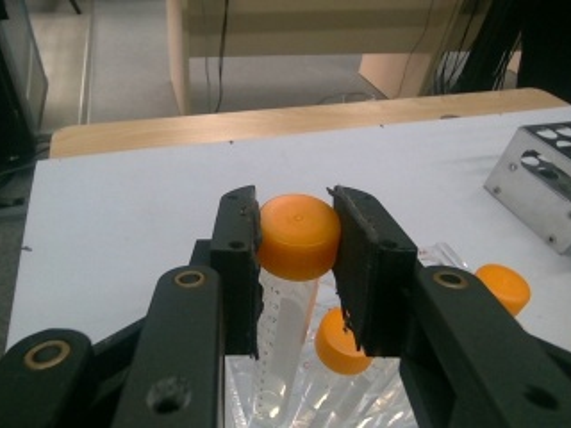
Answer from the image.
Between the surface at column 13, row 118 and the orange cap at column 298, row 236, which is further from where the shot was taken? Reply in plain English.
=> Looks like the surface at column 13, row 118.
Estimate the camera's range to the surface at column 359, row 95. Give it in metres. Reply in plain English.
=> It's about 2.162 m away.
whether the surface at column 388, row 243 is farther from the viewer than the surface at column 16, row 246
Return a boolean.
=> False
